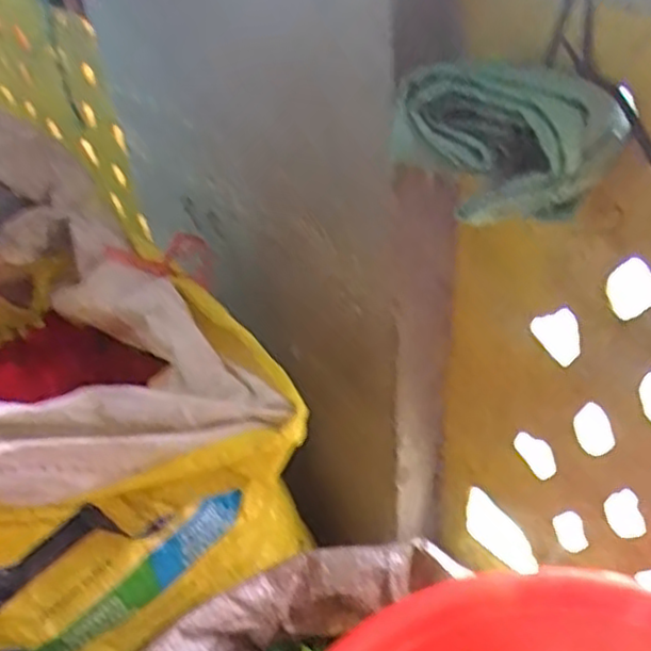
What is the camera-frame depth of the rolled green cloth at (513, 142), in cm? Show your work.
Edges: (392, 136), (630, 136)
Actual size across the view: about 13.5 cm
Size in pixels = 630 - 392 = 238 px
Focal length: about 750 px
Distance from the camera = focal length * actual size / size in pixels = 750 * 13.5 / 238 = 42.5 cm
